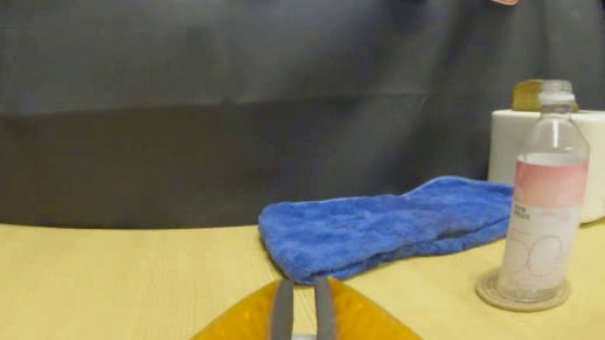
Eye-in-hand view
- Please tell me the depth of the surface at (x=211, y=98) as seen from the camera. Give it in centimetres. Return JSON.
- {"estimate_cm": 49}
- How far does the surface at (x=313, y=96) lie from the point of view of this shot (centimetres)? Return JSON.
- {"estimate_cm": 53}
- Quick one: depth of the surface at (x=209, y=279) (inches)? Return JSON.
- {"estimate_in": 15}
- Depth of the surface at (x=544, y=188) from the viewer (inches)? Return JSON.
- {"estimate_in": 10}
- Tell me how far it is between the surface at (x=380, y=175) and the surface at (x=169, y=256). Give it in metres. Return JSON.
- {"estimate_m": 0.34}
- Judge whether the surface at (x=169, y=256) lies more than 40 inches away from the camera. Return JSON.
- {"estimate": false}
